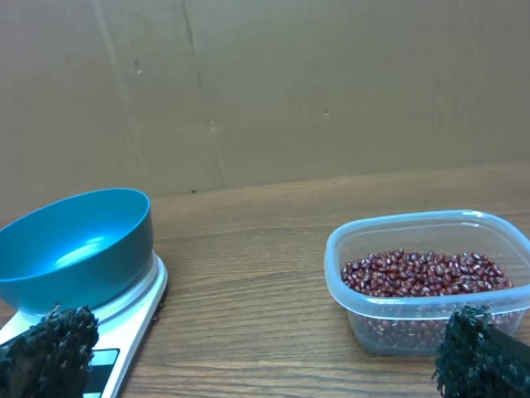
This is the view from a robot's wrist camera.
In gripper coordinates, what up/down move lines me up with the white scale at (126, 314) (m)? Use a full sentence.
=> For the arm to point straight at the white scale at (126, 314), its up/down shift in the end effector's frame is 0.176 meters down.
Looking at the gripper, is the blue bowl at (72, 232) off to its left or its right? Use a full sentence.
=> Relative to the end effector, the blue bowl at (72, 232) falls on the left.
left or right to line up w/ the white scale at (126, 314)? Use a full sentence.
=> From the hand's current position, the white scale at (126, 314) is to the left.
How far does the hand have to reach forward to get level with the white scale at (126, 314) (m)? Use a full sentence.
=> Projected onto the approach axis, the distance from the fingertips to the white scale at (126, 314) comes to 0.195 meters.
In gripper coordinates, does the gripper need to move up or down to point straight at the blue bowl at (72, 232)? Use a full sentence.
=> In the end effector's frame, pointing straight at the blue bowl at (72, 232) requires the gripper to move down.
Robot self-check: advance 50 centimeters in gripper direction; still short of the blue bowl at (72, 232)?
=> no
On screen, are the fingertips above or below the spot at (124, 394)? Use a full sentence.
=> In the picture, the fingertips are above the spot at (124, 394).
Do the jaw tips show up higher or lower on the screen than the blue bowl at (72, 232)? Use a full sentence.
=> The jaw tips are lower in the photo.
